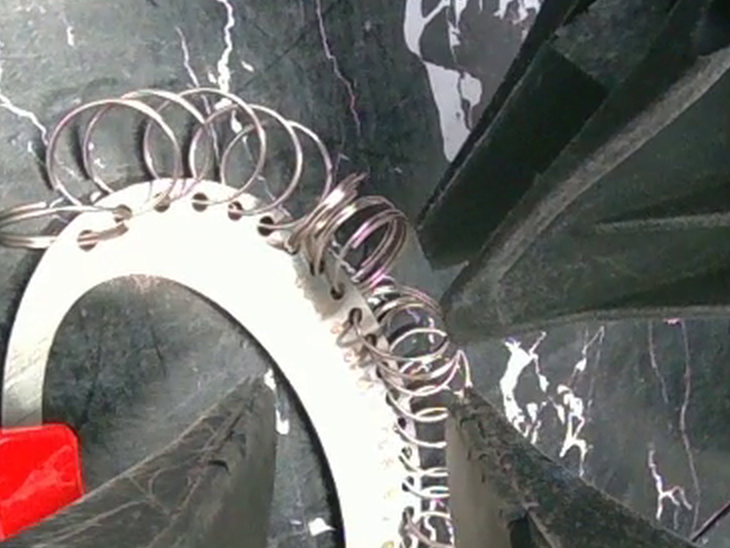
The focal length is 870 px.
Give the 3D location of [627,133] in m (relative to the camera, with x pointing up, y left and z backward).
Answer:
(0.022, -0.042, -0.138)

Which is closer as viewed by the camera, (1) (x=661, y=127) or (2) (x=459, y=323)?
(1) (x=661, y=127)

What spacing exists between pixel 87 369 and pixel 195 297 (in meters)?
0.025

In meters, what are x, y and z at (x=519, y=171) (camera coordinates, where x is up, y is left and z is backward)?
(0.021, -0.032, -0.178)

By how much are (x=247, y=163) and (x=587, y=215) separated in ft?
0.226

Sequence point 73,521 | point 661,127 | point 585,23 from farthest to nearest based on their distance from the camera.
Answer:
point 585,23, point 661,127, point 73,521

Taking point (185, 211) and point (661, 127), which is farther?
point (185, 211)

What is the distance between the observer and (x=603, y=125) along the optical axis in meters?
0.143

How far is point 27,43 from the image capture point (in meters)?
0.147

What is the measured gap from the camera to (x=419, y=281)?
0.213 metres

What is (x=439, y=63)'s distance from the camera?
8.23 inches

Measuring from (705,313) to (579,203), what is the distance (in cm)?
3.7

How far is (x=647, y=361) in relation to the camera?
0.286 meters

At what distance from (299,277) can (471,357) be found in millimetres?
62

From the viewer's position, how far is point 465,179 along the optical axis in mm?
182

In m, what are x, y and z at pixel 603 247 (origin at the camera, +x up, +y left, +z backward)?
(0.005, -0.044, -0.161)

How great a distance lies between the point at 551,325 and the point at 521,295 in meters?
0.012

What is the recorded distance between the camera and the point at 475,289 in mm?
165

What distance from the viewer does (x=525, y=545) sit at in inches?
3.03

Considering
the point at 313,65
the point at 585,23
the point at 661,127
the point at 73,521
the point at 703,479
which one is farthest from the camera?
the point at 703,479

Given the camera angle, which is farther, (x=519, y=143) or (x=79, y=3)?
(x=519, y=143)

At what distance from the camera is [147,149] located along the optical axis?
16.3 cm

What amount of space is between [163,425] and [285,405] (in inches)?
1.21
